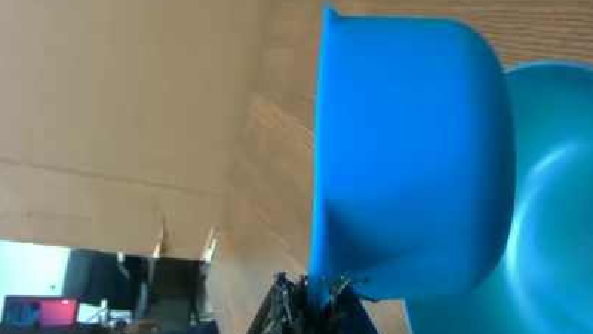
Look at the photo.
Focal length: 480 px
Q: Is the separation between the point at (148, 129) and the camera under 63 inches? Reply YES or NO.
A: YES
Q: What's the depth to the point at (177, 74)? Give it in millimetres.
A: about 906 millimetres
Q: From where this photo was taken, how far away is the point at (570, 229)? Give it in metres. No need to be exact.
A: about 0.25 metres
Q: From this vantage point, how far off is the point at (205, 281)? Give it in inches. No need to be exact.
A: about 40 inches
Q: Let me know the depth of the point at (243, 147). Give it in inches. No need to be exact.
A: about 36 inches
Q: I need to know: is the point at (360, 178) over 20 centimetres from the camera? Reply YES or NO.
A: NO
